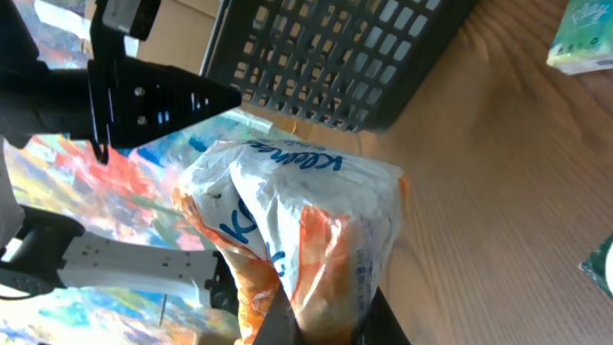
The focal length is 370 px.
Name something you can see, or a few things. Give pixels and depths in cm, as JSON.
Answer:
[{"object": "orange Kleenex pack", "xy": [296, 221], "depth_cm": 7.5}]

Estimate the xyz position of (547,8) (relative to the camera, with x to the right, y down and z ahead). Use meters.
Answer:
(0.222, -0.151, 0.333)

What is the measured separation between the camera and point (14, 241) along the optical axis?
18.69 inches

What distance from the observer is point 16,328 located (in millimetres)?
1591

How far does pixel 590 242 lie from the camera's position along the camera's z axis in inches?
8.91

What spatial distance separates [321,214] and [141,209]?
1.25 m

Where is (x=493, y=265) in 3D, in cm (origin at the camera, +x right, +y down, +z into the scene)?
(15.0, 7.5, 29.2)

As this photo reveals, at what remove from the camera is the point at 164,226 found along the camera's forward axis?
1.24 metres

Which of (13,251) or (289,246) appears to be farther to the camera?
(13,251)

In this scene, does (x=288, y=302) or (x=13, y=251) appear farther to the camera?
(x=13, y=251)

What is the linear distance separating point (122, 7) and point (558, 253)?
1.193 feet

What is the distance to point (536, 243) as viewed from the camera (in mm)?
261

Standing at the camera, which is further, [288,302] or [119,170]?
[119,170]

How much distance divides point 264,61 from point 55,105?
0.790 feet

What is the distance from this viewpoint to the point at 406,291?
0.39 m

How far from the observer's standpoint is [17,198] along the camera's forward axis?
3.723 ft

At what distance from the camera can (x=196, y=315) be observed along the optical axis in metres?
1.60

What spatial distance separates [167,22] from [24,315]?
1456mm
